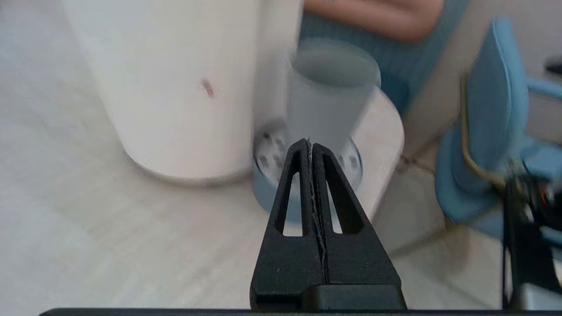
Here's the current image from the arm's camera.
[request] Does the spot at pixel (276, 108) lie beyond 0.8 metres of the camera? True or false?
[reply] false
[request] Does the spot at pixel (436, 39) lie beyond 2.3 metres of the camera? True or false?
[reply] false
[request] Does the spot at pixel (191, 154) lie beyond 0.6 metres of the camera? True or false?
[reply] false
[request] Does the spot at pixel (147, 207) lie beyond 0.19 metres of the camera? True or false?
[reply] true
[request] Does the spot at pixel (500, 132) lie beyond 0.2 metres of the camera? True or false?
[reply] true
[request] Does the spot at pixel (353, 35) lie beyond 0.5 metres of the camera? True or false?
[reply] true
